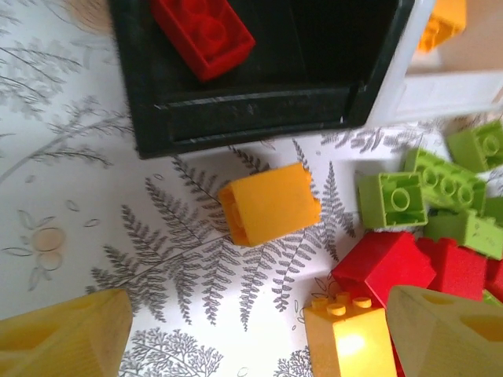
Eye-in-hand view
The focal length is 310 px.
> If this camera image were flipped horizontally once, which side of the green bricks would the loose orange brick @ <269, 204> be on: right or left?
A) right B) left
A) right
> For the green bricks to stay on its side of the gripper but get farther away, must it move left or right in the camera's view?
A) left B) right
B) right
